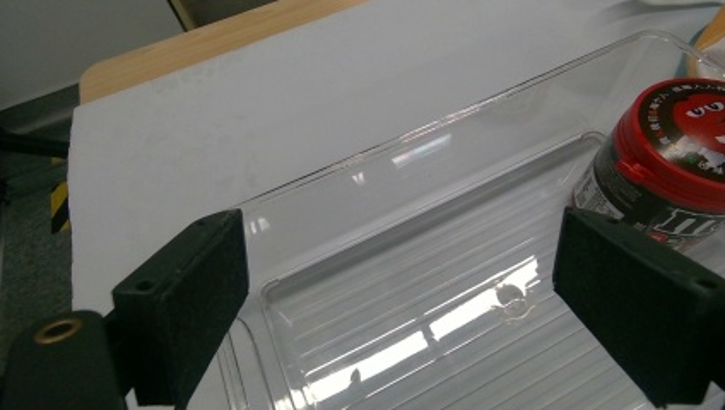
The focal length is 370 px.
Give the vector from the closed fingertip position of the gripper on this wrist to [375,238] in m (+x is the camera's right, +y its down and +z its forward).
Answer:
(-0.002, 0.013, 0.118)

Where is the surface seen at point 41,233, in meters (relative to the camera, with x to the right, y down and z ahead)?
(-0.935, 0.082, 1.071)

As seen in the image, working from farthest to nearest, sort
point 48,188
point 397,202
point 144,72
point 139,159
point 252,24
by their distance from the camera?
point 48,188
point 252,24
point 144,72
point 139,159
point 397,202

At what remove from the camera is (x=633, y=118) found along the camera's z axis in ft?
0.538

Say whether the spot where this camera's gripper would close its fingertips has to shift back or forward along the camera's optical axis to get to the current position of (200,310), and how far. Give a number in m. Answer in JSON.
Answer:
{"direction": "back", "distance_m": 0.037}

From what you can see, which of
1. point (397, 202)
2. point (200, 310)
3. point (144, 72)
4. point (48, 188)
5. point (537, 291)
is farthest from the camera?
point (48, 188)

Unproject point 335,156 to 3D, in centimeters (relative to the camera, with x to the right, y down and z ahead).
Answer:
(-2.0, -3.6, 27.1)

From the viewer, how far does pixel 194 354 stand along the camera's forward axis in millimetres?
74

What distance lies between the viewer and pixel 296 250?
0.233 m

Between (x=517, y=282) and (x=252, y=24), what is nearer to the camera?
(x=517, y=282)

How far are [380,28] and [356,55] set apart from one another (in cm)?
4.4

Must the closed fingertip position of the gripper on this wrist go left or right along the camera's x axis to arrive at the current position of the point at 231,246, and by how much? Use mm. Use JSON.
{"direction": "left", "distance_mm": 41}

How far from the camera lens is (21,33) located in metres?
1.117

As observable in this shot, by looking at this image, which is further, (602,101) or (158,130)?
(158,130)

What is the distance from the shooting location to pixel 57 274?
98.9 cm

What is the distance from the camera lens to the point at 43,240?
1055 mm

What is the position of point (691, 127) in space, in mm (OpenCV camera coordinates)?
(139, -33, 155)

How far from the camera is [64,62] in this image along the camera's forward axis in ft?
3.986

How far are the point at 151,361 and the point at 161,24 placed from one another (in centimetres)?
146.8

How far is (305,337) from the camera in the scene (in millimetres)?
204

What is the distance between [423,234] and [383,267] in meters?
0.032

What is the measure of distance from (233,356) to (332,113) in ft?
0.613

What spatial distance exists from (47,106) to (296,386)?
1601 millimetres

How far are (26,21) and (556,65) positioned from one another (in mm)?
1470

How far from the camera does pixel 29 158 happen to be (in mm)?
1236

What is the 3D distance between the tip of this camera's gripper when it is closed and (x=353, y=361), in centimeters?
11.2

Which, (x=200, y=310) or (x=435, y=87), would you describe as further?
(x=435, y=87)
